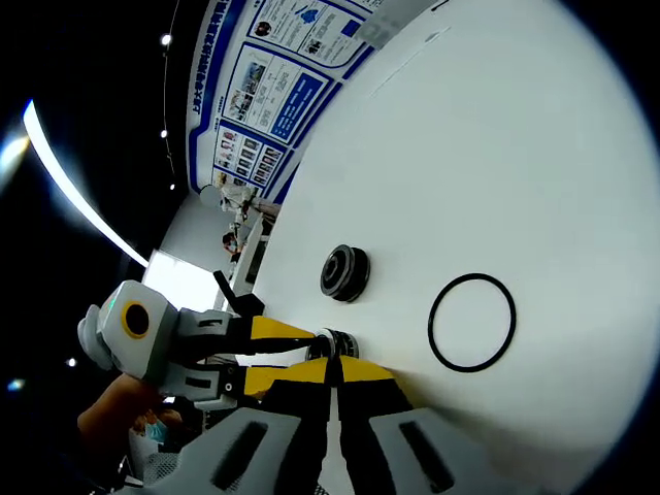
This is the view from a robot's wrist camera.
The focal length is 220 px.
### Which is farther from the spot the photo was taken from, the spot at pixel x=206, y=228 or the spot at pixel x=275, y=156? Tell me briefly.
It's the spot at pixel x=206, y=228.

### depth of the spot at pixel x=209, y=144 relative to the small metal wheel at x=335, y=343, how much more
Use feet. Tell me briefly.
My estimate is 8.1 ft.

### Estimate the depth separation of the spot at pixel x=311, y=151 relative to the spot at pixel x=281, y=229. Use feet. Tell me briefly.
Something like 0.5 ft.

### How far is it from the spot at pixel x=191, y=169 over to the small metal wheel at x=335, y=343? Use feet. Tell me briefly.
I get 14.1 ft.

